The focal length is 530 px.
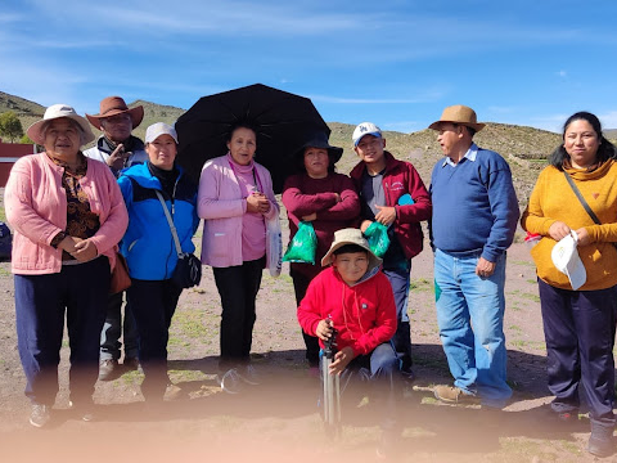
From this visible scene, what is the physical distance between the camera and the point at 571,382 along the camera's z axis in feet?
12.3

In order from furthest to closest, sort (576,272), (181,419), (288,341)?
(288,341) > (181,419) > (576,272)

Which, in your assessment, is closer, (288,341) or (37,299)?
(37,299)

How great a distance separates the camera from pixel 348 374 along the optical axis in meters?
3.52

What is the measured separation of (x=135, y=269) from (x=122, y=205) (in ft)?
1.59

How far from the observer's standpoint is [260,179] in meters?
4.27

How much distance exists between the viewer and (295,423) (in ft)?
12.6

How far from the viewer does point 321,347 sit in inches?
140

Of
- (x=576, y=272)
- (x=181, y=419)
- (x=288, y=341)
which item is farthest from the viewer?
(x=288, y=341)

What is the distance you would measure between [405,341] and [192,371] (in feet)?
6.46

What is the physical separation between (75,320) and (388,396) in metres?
2.18

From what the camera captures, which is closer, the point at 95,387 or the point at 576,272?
the point at 576,272

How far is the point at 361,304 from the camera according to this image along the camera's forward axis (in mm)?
3530

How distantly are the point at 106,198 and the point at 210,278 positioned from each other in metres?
5.26

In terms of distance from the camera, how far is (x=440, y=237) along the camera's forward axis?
158 inches

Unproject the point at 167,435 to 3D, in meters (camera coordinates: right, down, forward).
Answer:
(-0.95, 1.38, 3.66)

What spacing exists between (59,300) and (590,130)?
12.0 ft

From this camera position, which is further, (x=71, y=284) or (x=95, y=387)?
(x=95, y=387)

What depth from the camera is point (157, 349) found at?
13.0 ft

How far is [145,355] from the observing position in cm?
396

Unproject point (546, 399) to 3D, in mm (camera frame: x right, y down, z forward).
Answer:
(1982, 1393, 4322)

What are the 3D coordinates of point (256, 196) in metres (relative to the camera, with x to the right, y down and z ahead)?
(-0.39, -0.27, 4.06)

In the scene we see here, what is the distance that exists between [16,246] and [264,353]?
2722 millimetres
